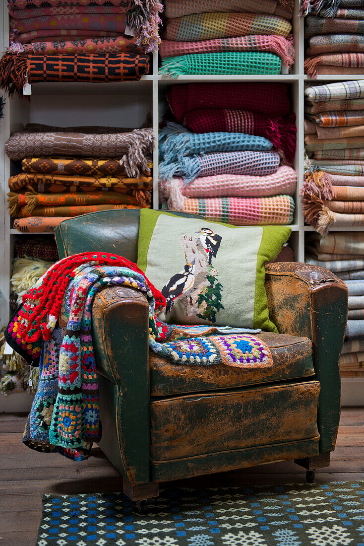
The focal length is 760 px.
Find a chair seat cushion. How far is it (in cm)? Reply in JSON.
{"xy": [228, 376], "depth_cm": 227.8}
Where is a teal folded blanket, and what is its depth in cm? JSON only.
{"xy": [221, 63], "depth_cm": 308.2}
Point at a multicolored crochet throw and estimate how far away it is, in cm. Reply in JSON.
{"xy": [73, 350], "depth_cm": 222.0}
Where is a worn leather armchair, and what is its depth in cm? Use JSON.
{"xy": [212, 396], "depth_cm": 227.0}
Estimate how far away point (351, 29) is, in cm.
307.4
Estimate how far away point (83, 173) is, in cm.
306.8
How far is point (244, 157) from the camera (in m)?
3.11
